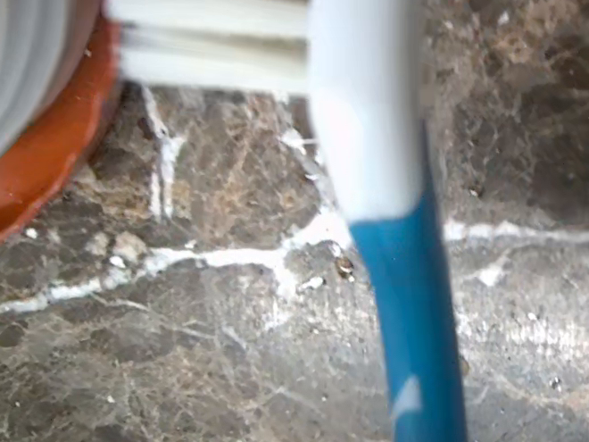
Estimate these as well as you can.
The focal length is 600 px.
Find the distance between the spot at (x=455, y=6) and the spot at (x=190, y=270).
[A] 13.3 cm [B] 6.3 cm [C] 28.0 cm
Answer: [A] 13.3 cm
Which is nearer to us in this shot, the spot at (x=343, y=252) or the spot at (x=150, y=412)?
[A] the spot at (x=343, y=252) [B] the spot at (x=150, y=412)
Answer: [A] the spot at (x=343, y=252)
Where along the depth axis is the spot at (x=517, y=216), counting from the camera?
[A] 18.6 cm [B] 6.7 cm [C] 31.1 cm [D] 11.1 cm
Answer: [A] 18.6 cm
